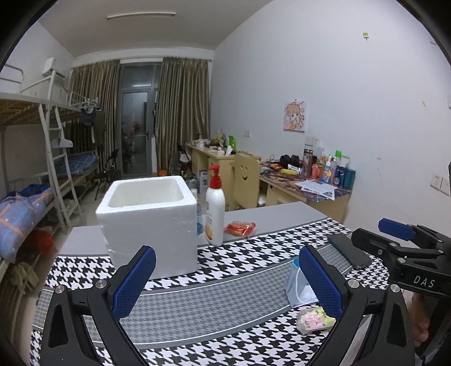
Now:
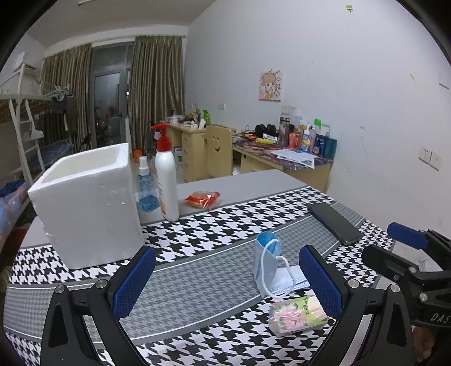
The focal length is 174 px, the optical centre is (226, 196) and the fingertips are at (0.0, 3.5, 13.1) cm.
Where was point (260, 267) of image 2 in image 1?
[293, 283]
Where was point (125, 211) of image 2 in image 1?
[189, 238]
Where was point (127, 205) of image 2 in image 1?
[192, 233]
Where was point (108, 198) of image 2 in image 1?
[177, 227]
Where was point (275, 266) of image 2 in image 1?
[304, 283]
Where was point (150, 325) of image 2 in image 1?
[206, 327]
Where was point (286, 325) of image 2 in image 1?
[310, 325]
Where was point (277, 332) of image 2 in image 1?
[303, 331]
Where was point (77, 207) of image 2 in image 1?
[147, 232]
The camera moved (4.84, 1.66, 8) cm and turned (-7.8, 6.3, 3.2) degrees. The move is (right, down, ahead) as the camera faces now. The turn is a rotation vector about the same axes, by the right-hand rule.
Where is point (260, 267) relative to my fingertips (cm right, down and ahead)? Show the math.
Same point in image 1: (293, 283)
Lens distortion: too large to triangulate
Depth ~ 20.3 cm
Right of the camera ~ 4.2 cm
Down from the camera ~ 9.0 cm
Offset = (right, down, depth) - fingertips = (4.2, 9.0, 20.3) - (0.0, 3.5, 13.1) = (4.2, 5.5, 7.2) cm
Between the fingers? no
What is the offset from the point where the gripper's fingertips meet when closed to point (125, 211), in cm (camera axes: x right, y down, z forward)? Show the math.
Same point in image 1: (189, 238)
Lens distortion: too large to triangulate
Depth ~ 21.6 cm
Right of the camera ~ -14.4 cm
Down from the camera ~ 2.1 cm
Offset = (right, down, depth) - fingertips = (-14.4, 2.1, 21.6) - (0.0, 3.5, 13.1) = (-14.4, -1.4, 8.5) cm
Between the fingers? no
